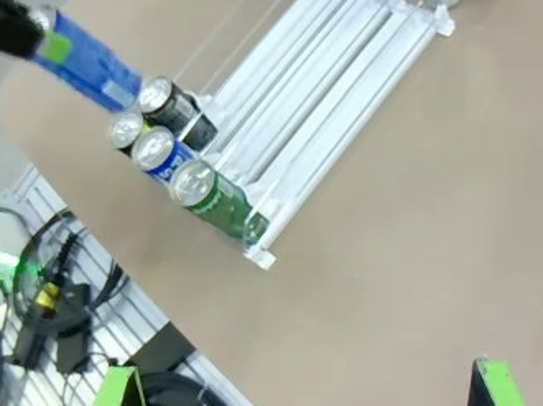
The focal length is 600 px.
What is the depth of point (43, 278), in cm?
96.5
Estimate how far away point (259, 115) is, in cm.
76.7
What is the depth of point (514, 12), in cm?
70.0
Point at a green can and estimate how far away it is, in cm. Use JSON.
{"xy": [199, 189], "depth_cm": 58.2}
